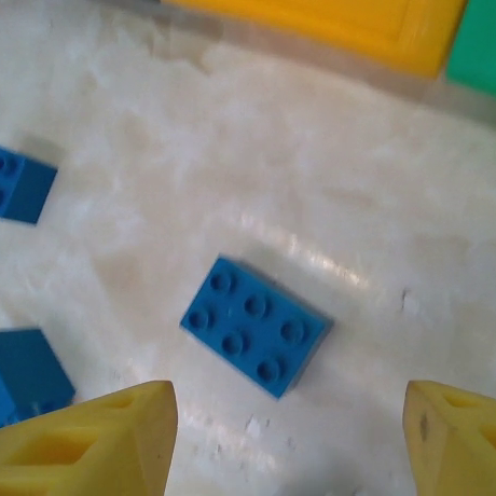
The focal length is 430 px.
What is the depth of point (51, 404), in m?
0.181
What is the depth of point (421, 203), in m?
0.160
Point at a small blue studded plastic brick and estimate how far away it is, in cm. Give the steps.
Location: (256, 326)
Edge pixels: (198, 289), (309, 362)
Span in pixels = sqrt((309 - 198)**2 + (362 - 289)**2) = 133 px
True span ~ 4.9 cm
Depth = focal length * true span / span in pixels = 430 * 4.9 / 133 = 15.8 cm
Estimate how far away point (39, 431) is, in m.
0.068
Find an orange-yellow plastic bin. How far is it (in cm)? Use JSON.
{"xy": [319, 10], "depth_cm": 14.3}
